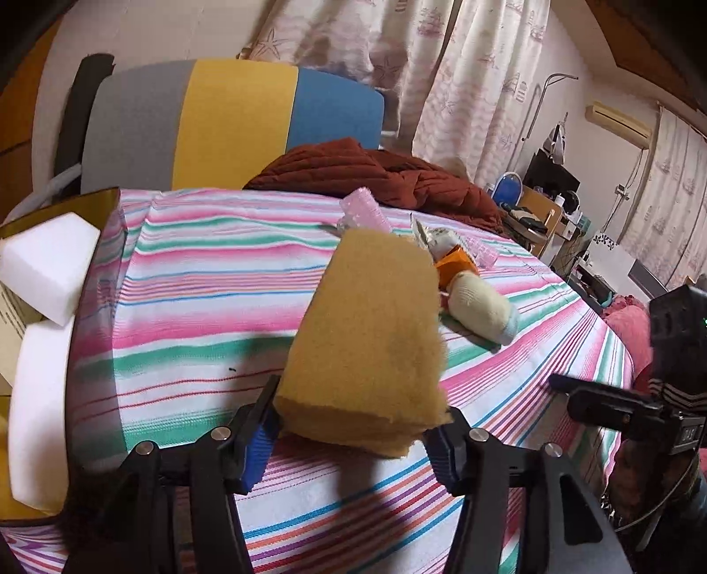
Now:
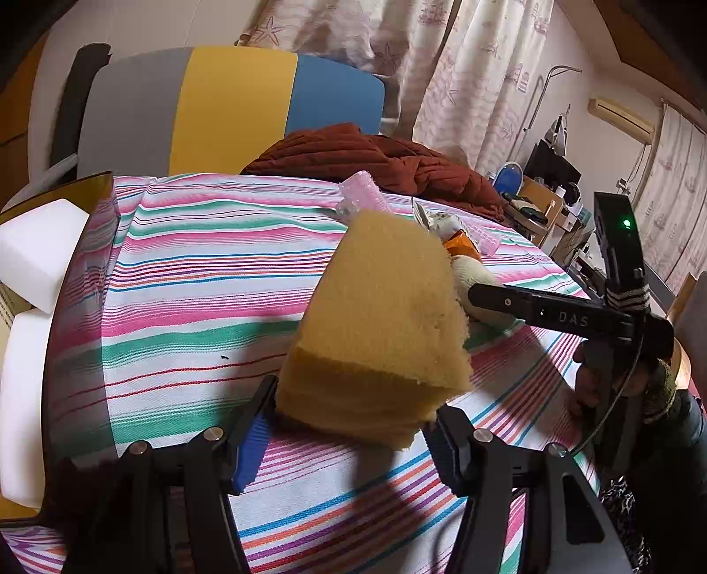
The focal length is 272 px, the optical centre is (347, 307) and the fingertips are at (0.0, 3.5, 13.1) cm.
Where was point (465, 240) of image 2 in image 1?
[462, 255]
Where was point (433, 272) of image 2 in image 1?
[417, 300]
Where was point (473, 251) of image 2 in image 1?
[470, 265]
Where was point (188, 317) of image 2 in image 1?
[196, 331]
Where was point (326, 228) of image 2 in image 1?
[328, 244]
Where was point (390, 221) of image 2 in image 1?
[380, 244]
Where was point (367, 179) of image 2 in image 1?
[367, 196]
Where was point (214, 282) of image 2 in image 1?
[220, 298]
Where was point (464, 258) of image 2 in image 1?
[461, 273]
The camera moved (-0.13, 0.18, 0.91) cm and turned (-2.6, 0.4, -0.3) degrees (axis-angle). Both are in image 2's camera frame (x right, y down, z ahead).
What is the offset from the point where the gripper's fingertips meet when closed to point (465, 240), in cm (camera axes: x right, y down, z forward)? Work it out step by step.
Same point in image 1: (462, 255)
Lens distortion: small
With the camera's turn undone = (462, 255) rotated by (2.6, -0.4, 0.3) degrees = (461, 243)
Parallax in x = 461 - 465 = -4 px, too small to triangulate
Depth ~ 24.1 cm
Right of the camera ~ 11.5 cm
Down from the camera ~ -6.6 cm
Offset = (right, down, depth) - fingertips = (11.5, -6.6, 24.1) - (0.0, 3.5, 13.1) = (11.5, -10.1, 11.0) cm
Between the fingers? no
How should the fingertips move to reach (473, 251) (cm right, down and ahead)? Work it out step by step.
Same point in image 1: (470, 265)
Lens distortion: small
With the camera's turn undone = (470, 265) rotated by (2.6, -0.4, 0.3) degrees = (469, 253)
Parallax in x = 469 - 473 = -4 px, too small to triangulate
Depth ~ 24.6 cm
Right of the camera ~ 12.6 cm
Down from the camera ~ -5.7 cm
Offset = (right, down, depth) - fingertips = (12.6, -5.7, 24.6) - (0.0, 3.5, 13.1) = (12.6, -9.2, 11.5) cm
Between the fingers? no
